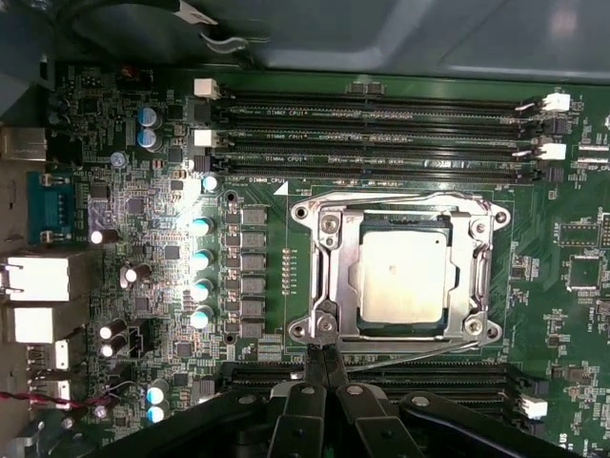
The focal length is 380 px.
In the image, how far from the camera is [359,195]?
175 mm

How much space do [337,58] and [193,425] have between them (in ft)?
0.493

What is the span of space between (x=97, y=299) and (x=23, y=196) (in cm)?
5.4

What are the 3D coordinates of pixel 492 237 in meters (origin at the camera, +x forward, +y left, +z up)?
(0.175, -0.088, 0.000)

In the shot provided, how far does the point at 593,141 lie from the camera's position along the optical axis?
179 mm

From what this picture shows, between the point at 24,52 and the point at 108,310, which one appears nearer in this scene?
the point at 24,52

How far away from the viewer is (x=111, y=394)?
0.163 metres

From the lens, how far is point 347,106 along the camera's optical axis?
17.0cm

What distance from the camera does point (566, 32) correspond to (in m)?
0.131

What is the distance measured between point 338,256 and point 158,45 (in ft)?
0.376

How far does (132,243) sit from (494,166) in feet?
0.564

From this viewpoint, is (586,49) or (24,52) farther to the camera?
(586,49)

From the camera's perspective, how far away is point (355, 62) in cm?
16.6

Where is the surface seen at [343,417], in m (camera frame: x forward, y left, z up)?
(0.099, -0.011, -0.048)

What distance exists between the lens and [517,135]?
0.566ft

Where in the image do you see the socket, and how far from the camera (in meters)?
[329,287], 0.175 meters

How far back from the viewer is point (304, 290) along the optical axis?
0.588ft

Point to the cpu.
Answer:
(402, 277)

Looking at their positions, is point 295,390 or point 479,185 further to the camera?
point 479,185
